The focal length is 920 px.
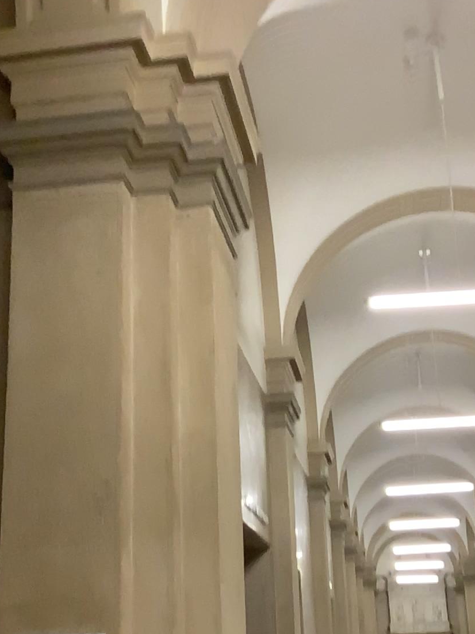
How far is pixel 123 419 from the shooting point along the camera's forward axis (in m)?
4.11

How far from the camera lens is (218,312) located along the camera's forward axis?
484cm

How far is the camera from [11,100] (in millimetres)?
4781

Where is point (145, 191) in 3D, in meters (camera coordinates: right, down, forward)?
(-0.45, -0.61, 4.60)

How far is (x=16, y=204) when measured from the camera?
457 centimetres

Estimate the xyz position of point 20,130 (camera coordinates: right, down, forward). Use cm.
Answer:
(-106, -90, 465)

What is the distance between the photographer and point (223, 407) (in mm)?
4660

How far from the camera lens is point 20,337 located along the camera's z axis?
4296mm

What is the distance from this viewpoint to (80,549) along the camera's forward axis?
3891 millimetres

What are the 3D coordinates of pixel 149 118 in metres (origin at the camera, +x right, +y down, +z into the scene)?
(-0.44, -0.99, 4.74)

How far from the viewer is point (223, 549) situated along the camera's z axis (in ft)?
14.1

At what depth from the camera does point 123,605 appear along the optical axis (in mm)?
3816
